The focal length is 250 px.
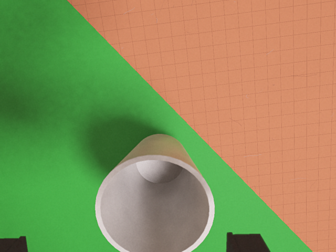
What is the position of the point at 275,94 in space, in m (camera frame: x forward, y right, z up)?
(0.217, 0.093, 0.027)

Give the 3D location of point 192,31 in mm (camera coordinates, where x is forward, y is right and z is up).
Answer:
(206, 20, 78)

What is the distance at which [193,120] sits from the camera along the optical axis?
22.3 centimetres

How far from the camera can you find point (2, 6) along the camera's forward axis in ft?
0.662

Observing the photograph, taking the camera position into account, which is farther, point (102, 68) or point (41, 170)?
point (41, 170)

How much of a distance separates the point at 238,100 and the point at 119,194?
0.415 ft

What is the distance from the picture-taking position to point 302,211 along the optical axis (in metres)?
0.243

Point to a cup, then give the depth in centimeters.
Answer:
[155,200], 20.9 centimeters

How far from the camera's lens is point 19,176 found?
0.773 ft

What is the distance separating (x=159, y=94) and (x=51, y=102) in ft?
0.311

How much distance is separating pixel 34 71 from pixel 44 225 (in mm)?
148

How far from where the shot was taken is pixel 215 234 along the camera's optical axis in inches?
9.78

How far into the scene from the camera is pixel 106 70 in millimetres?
213

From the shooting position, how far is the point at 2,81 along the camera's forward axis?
21.5cm

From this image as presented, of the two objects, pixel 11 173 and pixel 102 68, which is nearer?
pixel 102 68

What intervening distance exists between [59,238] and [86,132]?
11.5cm

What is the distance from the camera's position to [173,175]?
0.230 m
